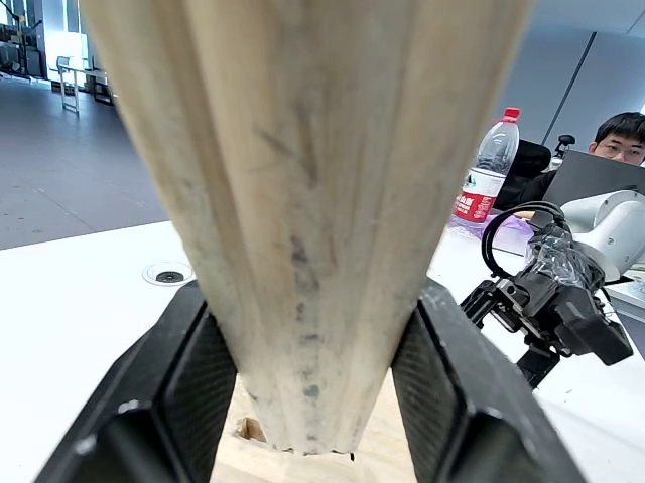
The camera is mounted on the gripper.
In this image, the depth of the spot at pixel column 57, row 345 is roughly 240 mm.
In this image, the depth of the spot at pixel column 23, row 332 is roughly 242 mm.
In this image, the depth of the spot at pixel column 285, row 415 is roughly 90 mm.
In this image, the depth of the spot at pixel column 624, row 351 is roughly 205 mm.
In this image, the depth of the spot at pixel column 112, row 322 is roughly 274 mm.
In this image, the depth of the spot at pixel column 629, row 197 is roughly 263 mm.
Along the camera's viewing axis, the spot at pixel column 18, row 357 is 221 mm out.
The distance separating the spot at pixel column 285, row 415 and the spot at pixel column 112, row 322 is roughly 256 mm.
